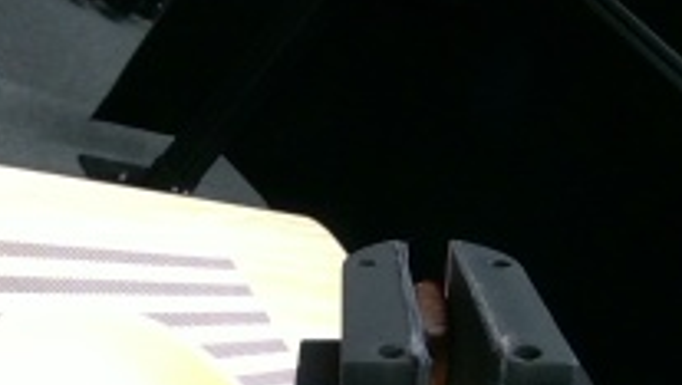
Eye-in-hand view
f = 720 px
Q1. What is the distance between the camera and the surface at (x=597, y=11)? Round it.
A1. I'd say 4 ft.

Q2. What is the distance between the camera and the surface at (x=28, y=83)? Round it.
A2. I'd say 6 ft.

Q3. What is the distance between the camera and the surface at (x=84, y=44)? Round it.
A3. I'd say 7 ft.

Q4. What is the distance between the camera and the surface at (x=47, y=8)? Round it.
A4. I'd say 7 ft.

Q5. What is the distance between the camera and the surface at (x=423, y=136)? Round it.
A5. I'd say 5 ft.

